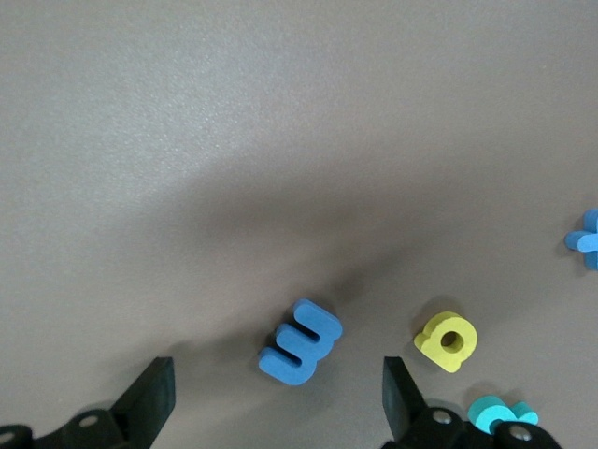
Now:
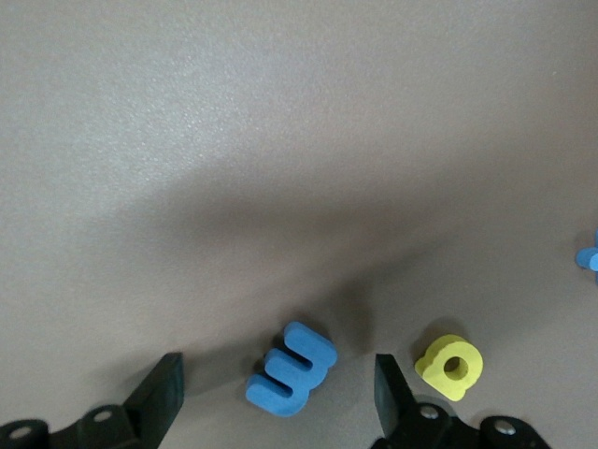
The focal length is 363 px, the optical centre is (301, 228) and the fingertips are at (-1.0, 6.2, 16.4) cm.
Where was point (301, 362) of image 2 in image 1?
[309, 335]
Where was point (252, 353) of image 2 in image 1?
[264, 327]
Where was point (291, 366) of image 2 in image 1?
[301, 338]
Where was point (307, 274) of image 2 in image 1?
[314, 258]
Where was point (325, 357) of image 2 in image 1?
[331, 331]
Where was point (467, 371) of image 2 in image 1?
[463, 345]
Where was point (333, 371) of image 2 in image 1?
[338, 344]
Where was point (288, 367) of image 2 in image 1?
[297, 339]
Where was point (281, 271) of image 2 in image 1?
[290, 253]
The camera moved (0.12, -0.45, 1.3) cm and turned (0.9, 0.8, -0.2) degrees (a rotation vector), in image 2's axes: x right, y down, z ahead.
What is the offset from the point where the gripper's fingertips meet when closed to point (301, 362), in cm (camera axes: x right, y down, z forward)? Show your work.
In image 1: (309, 335)
Lens distortion: small
With the camera's turn undone = (309, 335) rotated by (-0.9, -0.8, 0.2) degrees = (304, 341)
Disparity in y = 341 - 362 = -21 px
Pixels from centre = 341 - 228 = 113 px
Depth = (focal length · move down - pixels from centre · move ahead) / disparity = (363 · (-0.45) - 113 · 1.3) / (-21) = (-163.35 - 146.9) / (-21) = -310.25 / (-21) = 14.8 cm
Right of the camera = (x - centre x) · depth / focal length = (301 - 301) · 14.8 / 363 = 0.0 cm
Down from the camera = (y - centre y) · depth / focal length = (362 - 228) · 14.8 / 363 = 5.5 cm
Offset = (right, down, depth) - fingertips = (0.0, 5.5, 14.8) - (-1.0, 6.2, 16.4) = (1.0, -0.7, -1.6) cm
Between the fingers? yes
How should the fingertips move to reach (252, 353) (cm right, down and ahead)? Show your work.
In image 1: (264, 327)
Lens distortion: small
With the camera's turn undone = (264, 327) rotated by (-0.9, -0.8, 0.2) degrees = (258, 333)
Disparity in y = 333 - 353 = -20 px
Pixels from centre = 333 - 228 = 105 px
Depth = (focal length · move down - pixels from centre · move ahead) / disparity = (363 · (-0.45) - 105 · 1.3) / (-20) = (-163.35 - 136.5) / (-20) = -299.85 / (-20) = 15.0 cm
Right of the camera = (x - centre x) · depth / focal length = (252 - 301) · 15.0 / 363 = -2.0 cm
Down from the camera = (y - centre y) · depth / focal length = (353 - 228) · 15.0 / 363 = 5.2 cm
Offset = (right, down, depth) - fingertips = (-2.0, 5.2, 15.0) - (-1.0, 6.2, 16.4) = (-1.0, -1.0, -1.4) cm
Between the fingers? maybe
